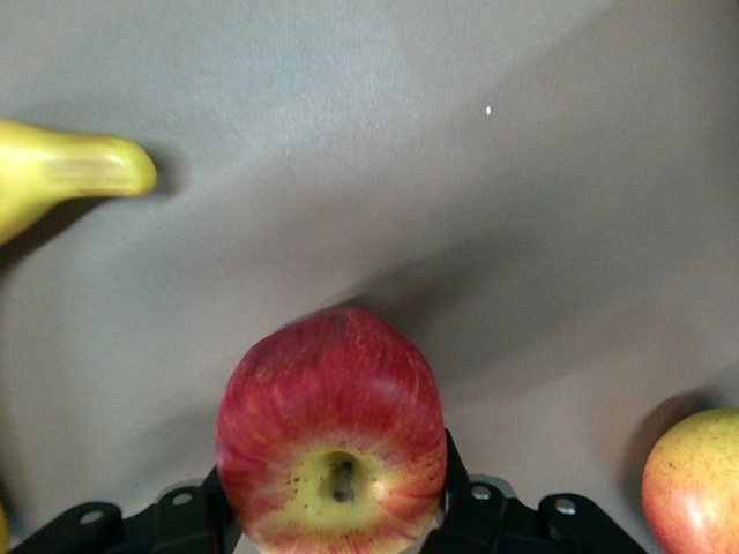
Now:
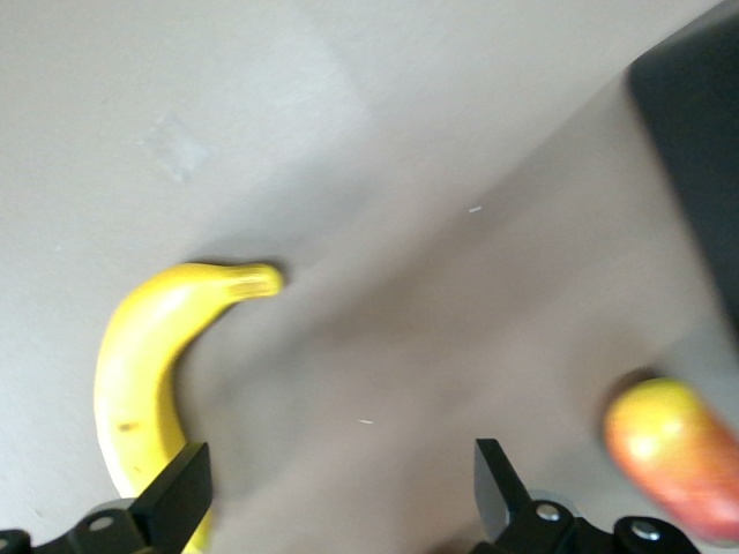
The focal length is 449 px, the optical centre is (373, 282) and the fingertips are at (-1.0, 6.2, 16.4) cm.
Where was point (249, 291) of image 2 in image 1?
[90, 176]
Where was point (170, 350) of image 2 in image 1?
out of view
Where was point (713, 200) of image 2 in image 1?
out of view
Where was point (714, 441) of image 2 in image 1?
out of view
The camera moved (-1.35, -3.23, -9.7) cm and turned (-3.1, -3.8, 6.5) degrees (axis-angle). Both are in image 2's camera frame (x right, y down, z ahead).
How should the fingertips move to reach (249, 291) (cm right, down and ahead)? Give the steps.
In image 1: (90, 176)
Lens distortion: small
Without the rotation = (90, 176) rotated by (3.1, 3.8, -6.5) degrees = (116, 185)
Disparity in x = 116 − 249 = -133 px
Pixels from centre = 116 − 373 = -257 px
Depth = (focal length × move right − pixels from centre × move ahead) ÷ disparity = (449 × (-1.35) − (-257) × (-9.7)) ÷ (-133) = (-606.15 − 2492.9) ÷ (-133) = -3099.05 ÷ (-133) = 23.3 cm
Right of the camera = (x − centre x) × depth ÷ focal length = (249 − 373) × 23.3 ÷ 449 = -6.4 cm
Down from the camera = (y − centre y) × depth ÷ focal length = (291 − 282) × 23.3 ÷ 449 = 0.5 cm
Offset = (right, down, depth) − fingertips = (-6.4, 0.5, 23.3) − (-1.0, 6.2, 16.4) = (-5.4, -5.7, 6.9) cm
Would closing now pinch that exact spot? no
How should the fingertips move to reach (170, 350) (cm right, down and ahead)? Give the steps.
In image 1: out of view, so can't triangulate
Estimated depth ≈ 23.2 cm
Right of the camera = (x − centre x) × depth ÷ focal length = (170 − 373) × 23.2 ÷ 449 = -10.5 cm
Down from the camera = (y − centre y) × depth ÷ focal length = (350 − 282) × 23.2 ÷ 449 = 3.5 cm
Offset = (right, down, depth) − fingertips = (-10.5, 3.5, 23.2) − (-1.0, 6.2, 16.4) = (-9.5, -2.7, 6.8) cm
Would closing now pinch that exact spot? no
